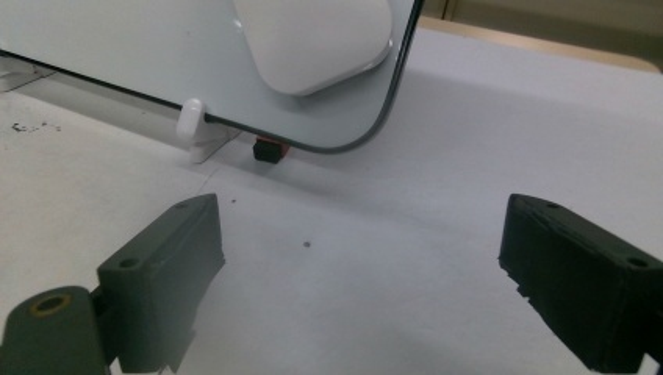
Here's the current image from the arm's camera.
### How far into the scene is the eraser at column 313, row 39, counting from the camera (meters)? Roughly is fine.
Roughly 0.16 m.

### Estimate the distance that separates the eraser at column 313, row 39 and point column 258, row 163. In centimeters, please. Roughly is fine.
Roughly 7 cm.

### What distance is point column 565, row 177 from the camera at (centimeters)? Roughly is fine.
Roughly 20 cm.

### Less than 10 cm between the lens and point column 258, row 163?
No.

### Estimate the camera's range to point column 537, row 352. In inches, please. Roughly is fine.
Roughly 5 in.

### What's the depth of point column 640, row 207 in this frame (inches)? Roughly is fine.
Roughly 7 in.

